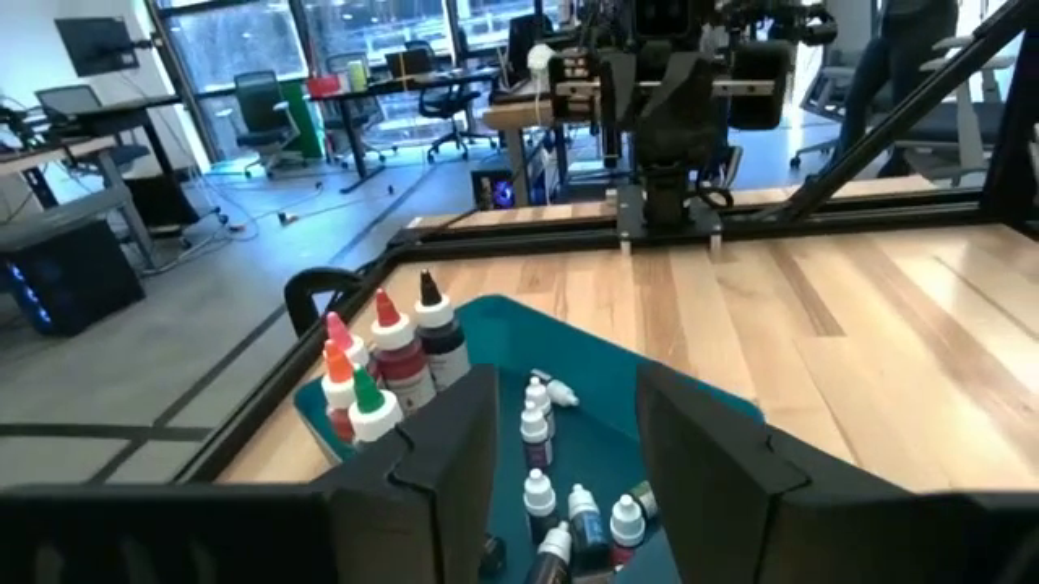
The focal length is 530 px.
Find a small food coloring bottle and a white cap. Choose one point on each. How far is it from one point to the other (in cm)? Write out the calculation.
Small food coloring bottle: pixel (539, 495), depth ≈ 29.2 cm
White cap: pixel (625, 518), depth ≈ 26.8 cm
Difference across the image ≈ 4.3 cm
Depth difference = 29.2 - 26.8 = 2.4 cm
Total distance = √(difference across the image² + depth difference²) = √(4.3² + 2.4²) = 4.9 cm
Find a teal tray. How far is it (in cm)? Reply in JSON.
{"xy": [521, 341], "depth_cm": 44.4}
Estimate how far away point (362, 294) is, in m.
0.629
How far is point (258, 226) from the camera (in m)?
3.844
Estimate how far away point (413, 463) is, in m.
0.065
